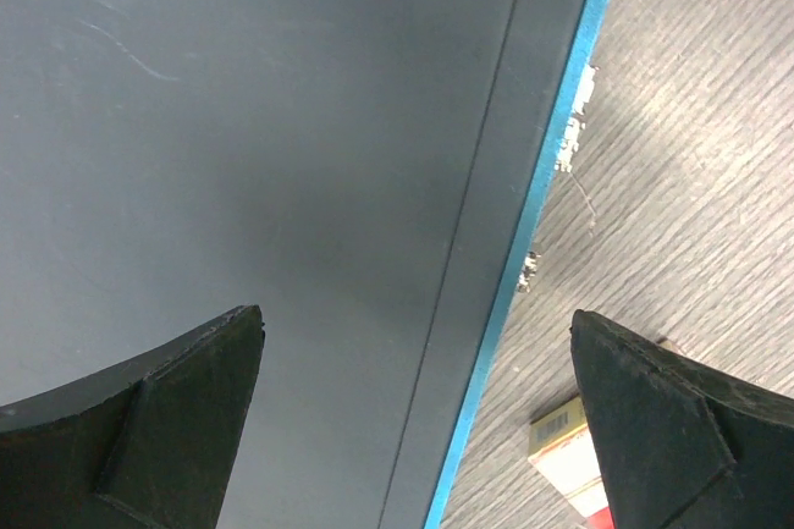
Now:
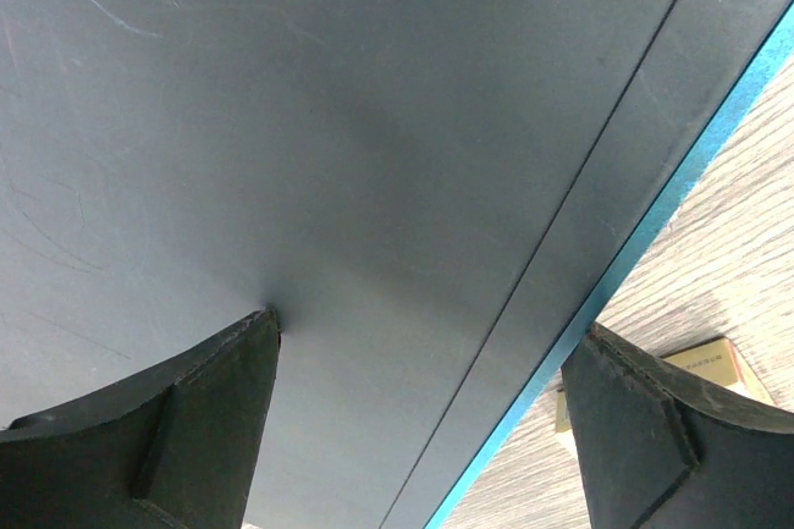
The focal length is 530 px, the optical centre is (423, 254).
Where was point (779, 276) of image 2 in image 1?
[695, 269]
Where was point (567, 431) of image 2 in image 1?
[540, 456]
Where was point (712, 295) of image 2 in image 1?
[644, 295]
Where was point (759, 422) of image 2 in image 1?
on the gripper
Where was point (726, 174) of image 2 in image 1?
[623, 179]
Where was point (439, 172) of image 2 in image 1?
[378, 158]
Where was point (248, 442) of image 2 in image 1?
on the gripper
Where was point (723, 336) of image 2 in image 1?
[666, 338]
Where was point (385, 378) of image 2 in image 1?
[353, 375]
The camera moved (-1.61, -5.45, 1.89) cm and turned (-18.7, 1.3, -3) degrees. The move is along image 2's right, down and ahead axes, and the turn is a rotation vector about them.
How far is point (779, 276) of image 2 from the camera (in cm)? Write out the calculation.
In image 1: (695, 269)
Lens distortion: small
With the camera's turn undone = (695, 269) rotated by (18.7, -1.3, 3) degrees = (694, 107)
Disparity in y = 107 - 276 = -169 px
Pixels from centre = 107 - 254 = -147 px
Depth = (focal length · move down - pixels from centre · move ahead) / disparity = (530 · (-5.45) - (-147) · 1.89) / (-169) = (-2888.5 - (-277.83)) / (-169) = -2610.67 / (-169) = 15.4 cm
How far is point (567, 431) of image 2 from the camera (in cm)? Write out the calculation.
In image 1: (540, 456)
Lens distortion: small
With the camera's turn undone = (540, 456) rotated by (18.7, -1.3, 3) degrees = (514, 279)
Disparity in y = 279 - 431 = -152 px
Pixels from centre = 279 - 254 = 25 px
Depth = (focal length · move down - pixels from centre · move ahead) / disparity = (530 · (-5.45) - 25 · 1.89) / (-152) = (-2888.5 - 47.25) / (-152) = -2935.75 / (-152) = 19.3 cm
